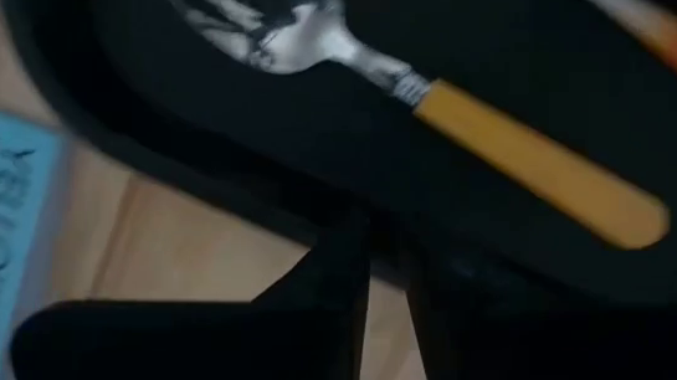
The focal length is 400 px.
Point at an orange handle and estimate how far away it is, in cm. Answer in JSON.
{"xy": [621, 212], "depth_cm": 14.7}
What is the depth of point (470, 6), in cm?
14.4
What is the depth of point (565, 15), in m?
0.141
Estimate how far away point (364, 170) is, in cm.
15.7
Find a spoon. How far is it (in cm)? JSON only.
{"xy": [282, 36], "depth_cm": 15.0}
